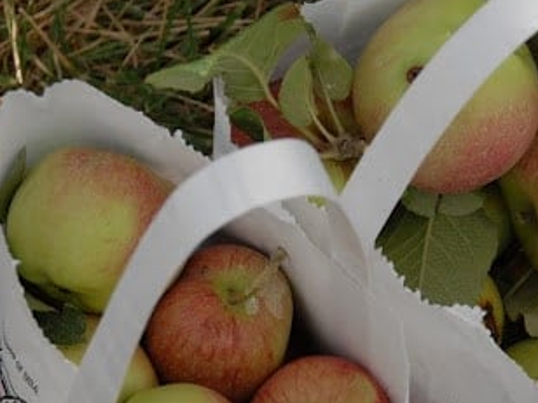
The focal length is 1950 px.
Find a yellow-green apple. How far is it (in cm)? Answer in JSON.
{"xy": [477, 119], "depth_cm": 79.9}
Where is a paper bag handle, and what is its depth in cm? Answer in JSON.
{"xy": [165, 262], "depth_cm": 67.8}
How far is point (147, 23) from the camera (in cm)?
103.3
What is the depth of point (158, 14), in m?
1.040
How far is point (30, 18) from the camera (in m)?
1.013
